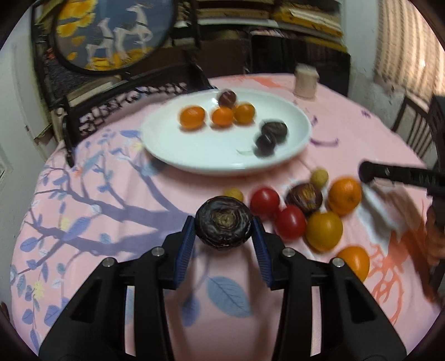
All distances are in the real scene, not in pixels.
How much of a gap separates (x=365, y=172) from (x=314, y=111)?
235 millimetres

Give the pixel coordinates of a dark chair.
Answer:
(414,133)

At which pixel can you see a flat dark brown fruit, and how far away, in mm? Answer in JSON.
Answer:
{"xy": [223, 227], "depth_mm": 111}

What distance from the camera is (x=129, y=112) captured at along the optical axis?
363 millimetres

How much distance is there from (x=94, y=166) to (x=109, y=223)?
0.136 meters

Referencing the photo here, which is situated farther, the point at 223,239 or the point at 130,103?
the point at 130,103

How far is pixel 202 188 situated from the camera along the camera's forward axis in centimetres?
18.9

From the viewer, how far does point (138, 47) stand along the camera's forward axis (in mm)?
265

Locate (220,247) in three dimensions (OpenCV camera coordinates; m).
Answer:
(-0.001, 0.048, 0.109)

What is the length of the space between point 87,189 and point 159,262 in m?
0.211

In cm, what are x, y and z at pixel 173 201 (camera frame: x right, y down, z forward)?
(-5.2, 2.7, 17.6)

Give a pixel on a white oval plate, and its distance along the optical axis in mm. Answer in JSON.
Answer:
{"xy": [194, 155], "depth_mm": 223}

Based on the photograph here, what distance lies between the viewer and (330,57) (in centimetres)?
114.8

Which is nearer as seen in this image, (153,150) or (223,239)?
(223,239)

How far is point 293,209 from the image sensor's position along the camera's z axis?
0.138m

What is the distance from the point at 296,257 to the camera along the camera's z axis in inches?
2.78

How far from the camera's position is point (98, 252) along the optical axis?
0.433 feet

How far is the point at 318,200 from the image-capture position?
0.488ft

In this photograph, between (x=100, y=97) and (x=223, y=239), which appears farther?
(x=100, y=97)

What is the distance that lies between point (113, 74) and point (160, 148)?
0.243m
